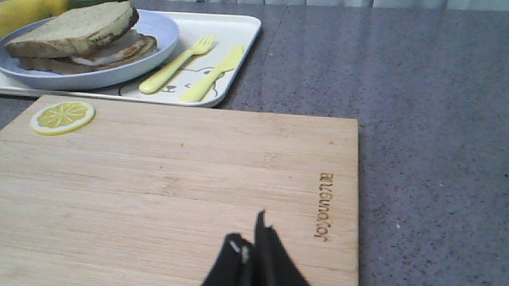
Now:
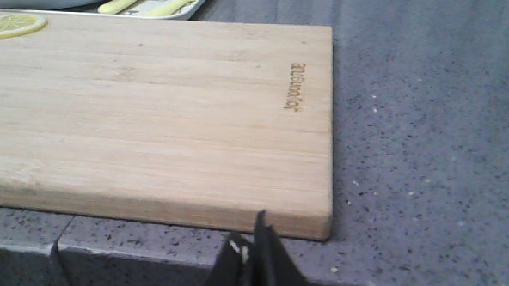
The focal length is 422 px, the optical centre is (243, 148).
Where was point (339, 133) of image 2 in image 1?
[364, 257]
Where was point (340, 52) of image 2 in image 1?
[365, 145]
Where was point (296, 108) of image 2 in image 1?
[325, 237]
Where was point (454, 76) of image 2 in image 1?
[474, 180]
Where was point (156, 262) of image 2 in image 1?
out of view
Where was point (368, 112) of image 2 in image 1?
[391, 229]
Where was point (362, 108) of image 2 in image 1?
[385, 223]
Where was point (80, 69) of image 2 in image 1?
[131, 180]
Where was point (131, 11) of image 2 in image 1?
[169, 86]
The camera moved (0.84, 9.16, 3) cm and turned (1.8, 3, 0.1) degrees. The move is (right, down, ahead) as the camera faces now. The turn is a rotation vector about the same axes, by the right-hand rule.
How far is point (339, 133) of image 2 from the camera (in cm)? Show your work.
Match in image 1: (364, 257)
Lens distortion: small
Corrected for the turn = (364, 257) rotated by (-1.8, -3, -0.1) degrees = (342, 269)
Disparity in y = 269 − 133 = 136 px
Pixels from centre = 269 − 148 = 121 px
Depth = (focal length × move down − pixels from centre × move ahead) / disparity = (422 × 9.16 − 121 × 3) / 136 = (3865.52 − 363) / 136 = 3502.52 / 136 = 25.8 cm
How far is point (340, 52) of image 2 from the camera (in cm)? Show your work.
Match in image 1: (365, 145)
Lens distortion: small
Corrected for the turn = (365, 145) rotated by (-1.8, -3, -0.1) degrees = (341, 158)
Disparity in y = 158 − 52 = 106 px
Pixels from centre = 158 − 148 = 10 px
Depth = (focal length × move down − pixels from centre × move ahead) / disparity = (422 × 9.16 − 10 × 3) / 106 = (3865.52 − 30) / 106 = 3835.52 / 106 = 36.2 cm
